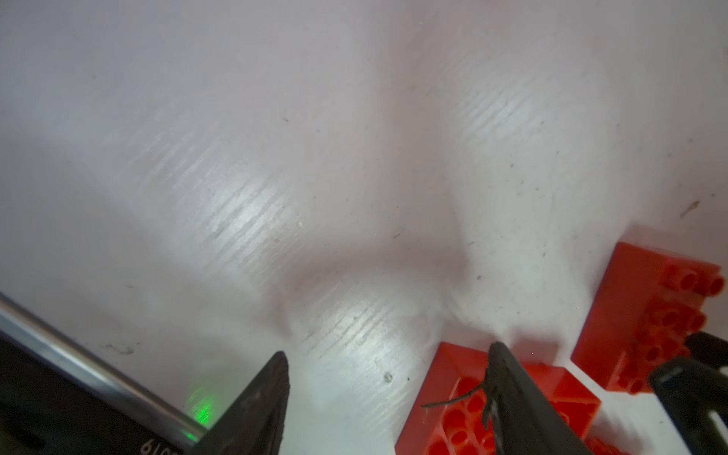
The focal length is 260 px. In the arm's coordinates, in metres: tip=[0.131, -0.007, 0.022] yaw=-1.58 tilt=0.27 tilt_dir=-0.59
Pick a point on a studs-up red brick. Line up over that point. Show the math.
Studs-up red brick: pixel (645, 313)
Where the gripper would land: (357, 334)
Offset right in the picture: about 0.123 m
Offset up in the picture: about 0.010 m
Picture right, in the arm's axes = (cos(yaw), sin(yaw)) = (cos(-1.58), sin(-1.58)) = (-0.009, -1.000)
Picture up, in the arm's axes = (-sin(yaw), cos(yaw)) = (1.000, -0.009)
Move = offset right * picture right + offset up * picture up = 0.123 * (-0.009, -1.000) + 0.010 * (1.000, -0.009) = (0.009, -0.123) m
Target = tip + move = (0.131, -0.007) + (0.009, -0.123) = (0.140, -0.130) m
Distance to move = sqrt(0.009^2 + (-0.123)^2) = 0.123 m
Lined up before moving (within 0.02 m)? 0.123 >= 0.02, so no
